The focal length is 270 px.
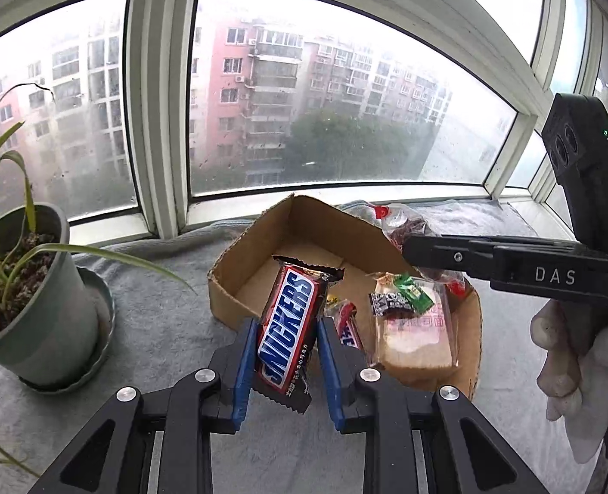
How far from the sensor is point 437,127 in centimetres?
44.6

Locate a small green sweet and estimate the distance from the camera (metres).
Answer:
[415,292], 0.255 metres

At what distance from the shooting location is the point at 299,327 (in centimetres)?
11.4

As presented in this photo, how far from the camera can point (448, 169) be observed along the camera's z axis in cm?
56.1

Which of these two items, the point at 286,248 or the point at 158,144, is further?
the point at 286,248

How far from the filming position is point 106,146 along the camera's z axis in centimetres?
22.8

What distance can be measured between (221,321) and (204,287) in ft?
0.162

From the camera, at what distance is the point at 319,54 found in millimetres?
268

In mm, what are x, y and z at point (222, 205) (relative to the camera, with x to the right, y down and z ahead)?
(-111, -58, 348)

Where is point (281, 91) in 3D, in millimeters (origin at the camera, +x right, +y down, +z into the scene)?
(-25, -194, 288)

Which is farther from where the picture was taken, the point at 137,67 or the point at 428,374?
the point at 428,374

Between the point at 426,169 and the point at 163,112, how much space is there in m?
0.520

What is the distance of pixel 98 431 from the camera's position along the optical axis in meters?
0.041

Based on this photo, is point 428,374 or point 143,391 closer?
point 143,391

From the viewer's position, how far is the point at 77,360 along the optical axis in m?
0.150

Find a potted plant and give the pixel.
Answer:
(34, 307)

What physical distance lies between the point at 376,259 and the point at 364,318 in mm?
79

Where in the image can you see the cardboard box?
[245, 247]

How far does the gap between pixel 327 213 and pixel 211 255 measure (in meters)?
0.148

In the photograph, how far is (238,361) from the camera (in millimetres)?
83
